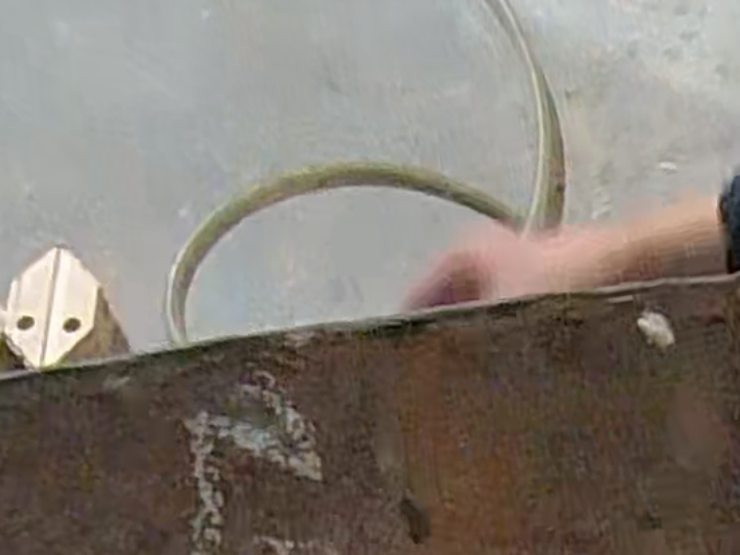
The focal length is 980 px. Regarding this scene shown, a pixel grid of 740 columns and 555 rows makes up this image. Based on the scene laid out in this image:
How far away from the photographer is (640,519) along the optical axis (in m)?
0.375

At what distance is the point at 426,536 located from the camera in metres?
0.376

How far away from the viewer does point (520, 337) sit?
1.119 ft

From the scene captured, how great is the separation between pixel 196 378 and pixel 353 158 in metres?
0.376

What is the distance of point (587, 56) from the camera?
74.1 cm

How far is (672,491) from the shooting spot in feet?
1.215

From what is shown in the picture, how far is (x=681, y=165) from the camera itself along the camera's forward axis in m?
0.688

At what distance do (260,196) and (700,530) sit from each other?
40.1 cm

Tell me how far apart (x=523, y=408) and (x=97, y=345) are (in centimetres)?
30.9

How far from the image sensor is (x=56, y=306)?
22.76 inches

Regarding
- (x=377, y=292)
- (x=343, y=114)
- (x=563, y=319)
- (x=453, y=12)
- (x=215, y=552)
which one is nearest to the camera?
(x=563, y=319)

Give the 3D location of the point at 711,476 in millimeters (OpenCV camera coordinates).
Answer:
(130, 76, 367)

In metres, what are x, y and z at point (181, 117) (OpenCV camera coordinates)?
(-0.142, -0.122, 0.749)

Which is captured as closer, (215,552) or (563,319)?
(563,319)

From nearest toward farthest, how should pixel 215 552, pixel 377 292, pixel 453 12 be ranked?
pixel 215 552
pixel 377 292
pixel 453 12

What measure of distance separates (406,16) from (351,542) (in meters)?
0.539

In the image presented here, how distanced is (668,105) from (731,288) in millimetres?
414

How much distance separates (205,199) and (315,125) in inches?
4.02

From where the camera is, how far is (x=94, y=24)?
79.0 cm

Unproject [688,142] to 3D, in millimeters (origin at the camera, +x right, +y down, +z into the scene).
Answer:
(232, -98, 695)

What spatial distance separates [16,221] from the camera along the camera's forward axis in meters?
0.679

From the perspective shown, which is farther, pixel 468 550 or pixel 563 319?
pixel 468 550

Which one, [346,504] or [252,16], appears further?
[252,16]
